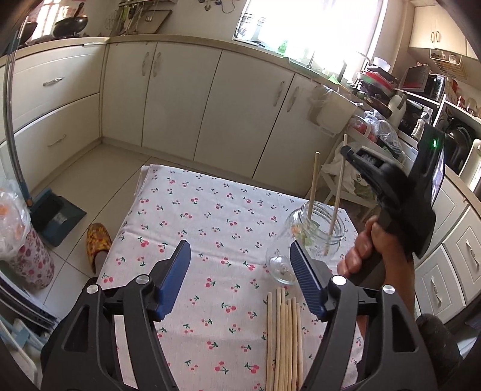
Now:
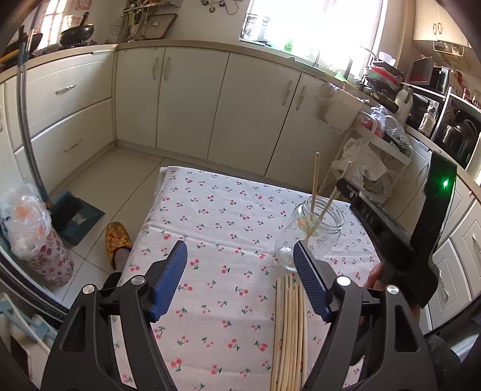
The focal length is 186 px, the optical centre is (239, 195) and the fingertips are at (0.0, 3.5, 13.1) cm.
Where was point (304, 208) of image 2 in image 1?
[300, 214]
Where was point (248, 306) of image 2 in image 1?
[236, 325]
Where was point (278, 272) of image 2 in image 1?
[269, 285]
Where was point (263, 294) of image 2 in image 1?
[253, 310]
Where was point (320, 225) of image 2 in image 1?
[317, 233]
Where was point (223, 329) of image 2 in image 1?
[209, 350]
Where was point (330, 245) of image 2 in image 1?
[327, 257]
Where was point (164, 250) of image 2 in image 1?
[141, 259]
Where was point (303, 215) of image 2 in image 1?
[299, 221]
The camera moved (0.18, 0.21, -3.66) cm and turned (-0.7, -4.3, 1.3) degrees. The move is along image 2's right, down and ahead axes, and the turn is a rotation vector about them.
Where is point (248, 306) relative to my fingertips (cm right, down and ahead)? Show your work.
In image 1: (236, 325)
Lens distortion: too large to triangulate
Depth ~ 22.8 cm
Right of the camera ~ 1.3 cm
Down from the camera ~ 15.7 cm
Offset = (right, down, depth) - fingertips = (1.3, 15.7, 22.8) - (0.0, 3.5, 13.1) = (1.3, 12.2, 9.7) cm
Would the fingertips close on that exact spot? no
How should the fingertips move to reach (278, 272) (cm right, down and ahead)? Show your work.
In image 1: (269, 285)
Lens distortion: too large to triangulate
Depth ~ 28.4 cm
Right of the camera ~ 6.5 cm
Down from the camera ~ 12.7 cm
Offset = (right, down, depth) - fingertips = (6.5, 12.7, 28.4) - (0.0, 3.5, 13.1) = (6.5, 9.2, 15.3) cm
Would the fingertips close on that exact spot? no
